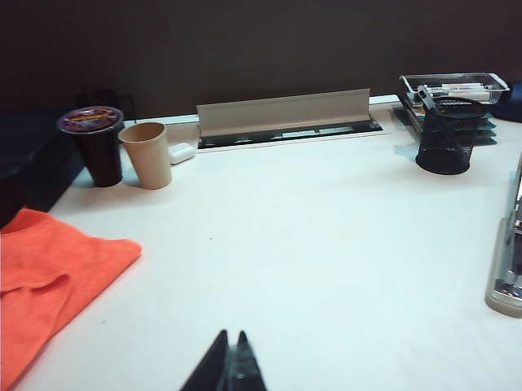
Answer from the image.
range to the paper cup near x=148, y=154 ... 575 millimeters
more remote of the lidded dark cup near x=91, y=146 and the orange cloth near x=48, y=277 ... the lidded dark cup
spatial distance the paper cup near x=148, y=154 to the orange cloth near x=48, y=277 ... 222 millimeters
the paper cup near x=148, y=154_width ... 61 millimeters
